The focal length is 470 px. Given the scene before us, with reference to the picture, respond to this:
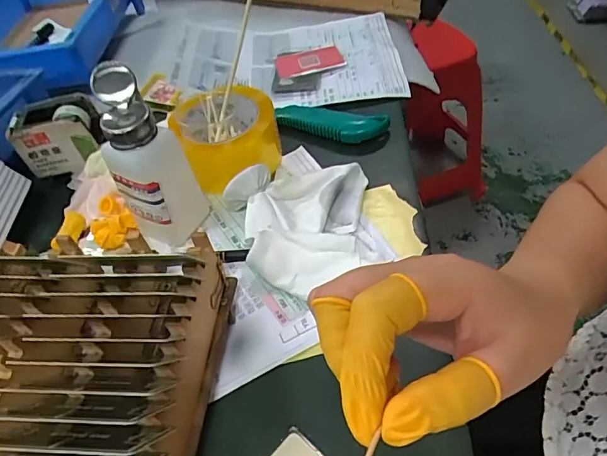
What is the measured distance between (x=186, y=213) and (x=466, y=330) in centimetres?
30.6

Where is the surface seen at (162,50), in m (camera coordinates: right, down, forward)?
(-0.218, -0.275, 0.722)

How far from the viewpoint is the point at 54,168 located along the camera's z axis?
492mm

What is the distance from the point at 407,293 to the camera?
0.588ft

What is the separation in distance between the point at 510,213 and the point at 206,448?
1220 mm

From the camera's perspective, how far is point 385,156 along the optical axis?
48.5 centimetres

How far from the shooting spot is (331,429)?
0.306 m

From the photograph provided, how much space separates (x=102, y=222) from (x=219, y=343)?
188mm

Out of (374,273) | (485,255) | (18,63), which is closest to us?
(374,273)

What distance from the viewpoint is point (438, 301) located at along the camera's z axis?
183 mm

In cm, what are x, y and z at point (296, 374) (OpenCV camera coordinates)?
(-0.5, 10.6, 33.9)

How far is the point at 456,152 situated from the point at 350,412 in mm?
1514

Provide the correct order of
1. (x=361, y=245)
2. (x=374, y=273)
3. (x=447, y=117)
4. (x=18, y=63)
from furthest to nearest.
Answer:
1. (x=447, y=117)
2. (x=18, y=63)
3. (x=361, y=245)
4. (x=374, y=273)

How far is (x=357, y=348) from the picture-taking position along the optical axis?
0.174 metres

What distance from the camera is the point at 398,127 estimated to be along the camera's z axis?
502 mm

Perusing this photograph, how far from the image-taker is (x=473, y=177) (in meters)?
1.348

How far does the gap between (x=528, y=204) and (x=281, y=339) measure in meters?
1.227

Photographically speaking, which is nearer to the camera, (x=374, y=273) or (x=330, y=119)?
(x=374, y=273)

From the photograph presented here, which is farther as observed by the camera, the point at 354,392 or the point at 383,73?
the point at 383,73

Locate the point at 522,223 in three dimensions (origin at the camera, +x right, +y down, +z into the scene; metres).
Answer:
(0.609, -0.011, 1.298)

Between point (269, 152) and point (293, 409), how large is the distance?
0.935 ft

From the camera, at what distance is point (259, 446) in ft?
1.000

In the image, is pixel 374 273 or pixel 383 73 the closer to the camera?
pixel 374 273
